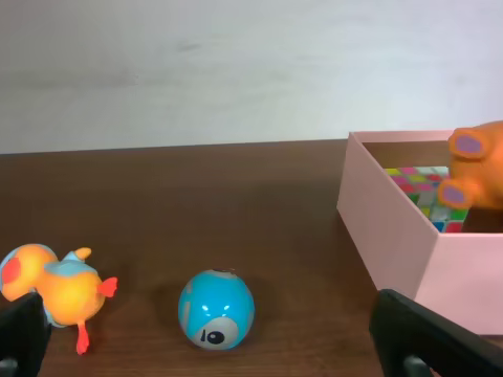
### If a cover slid in from the right edge of the image, would the orange toy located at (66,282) be hidden before or after the ball?
after

### To find the ball in the image after spotting the orange toy, should I look left or right?
right

